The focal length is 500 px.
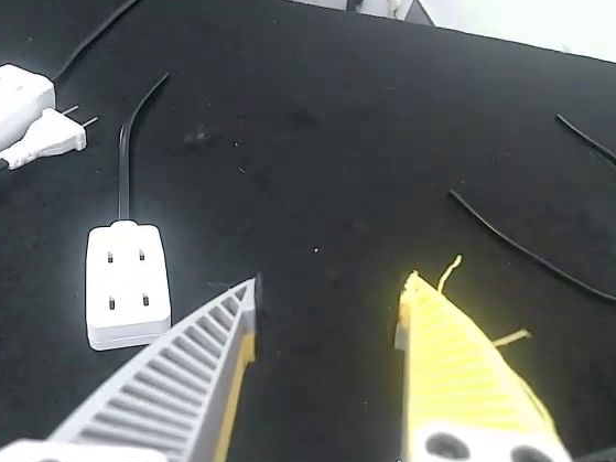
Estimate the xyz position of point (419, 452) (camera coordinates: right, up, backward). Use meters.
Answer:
(0.016, -0.033, -0.076)

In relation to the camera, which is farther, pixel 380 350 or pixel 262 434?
pixel 380 350

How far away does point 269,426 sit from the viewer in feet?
0.658

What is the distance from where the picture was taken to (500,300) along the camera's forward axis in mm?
276

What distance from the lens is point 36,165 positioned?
24.7 cm

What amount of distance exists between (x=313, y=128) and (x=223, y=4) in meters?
0.156

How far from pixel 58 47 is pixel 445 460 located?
329 millimetres

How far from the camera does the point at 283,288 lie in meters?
0.241

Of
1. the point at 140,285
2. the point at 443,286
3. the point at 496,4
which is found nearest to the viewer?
the point at 140,285

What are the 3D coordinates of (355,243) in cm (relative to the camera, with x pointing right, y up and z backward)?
(2.6, -0.7, -27.4)

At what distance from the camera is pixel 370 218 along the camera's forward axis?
28.9 centimetres

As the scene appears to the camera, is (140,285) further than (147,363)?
Yes

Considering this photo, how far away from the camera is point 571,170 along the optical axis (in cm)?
37.2

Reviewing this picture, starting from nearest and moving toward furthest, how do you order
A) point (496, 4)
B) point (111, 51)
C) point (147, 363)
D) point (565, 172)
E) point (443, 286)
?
point (147, 363) < point (443, 286) < point (111, 51) < point (565, 172) < point (496, 4)

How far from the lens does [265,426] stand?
0.200 meters

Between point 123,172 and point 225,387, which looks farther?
point 123,172

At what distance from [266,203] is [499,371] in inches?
7.65

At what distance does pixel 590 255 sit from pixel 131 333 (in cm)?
27.5

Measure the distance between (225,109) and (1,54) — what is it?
0.132 m

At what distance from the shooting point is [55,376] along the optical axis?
7.40 inches

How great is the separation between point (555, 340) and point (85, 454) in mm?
261

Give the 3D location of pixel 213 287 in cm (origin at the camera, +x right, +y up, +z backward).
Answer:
(-4.3, -2.6, -23.0)

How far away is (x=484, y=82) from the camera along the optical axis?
42.6 centimetres
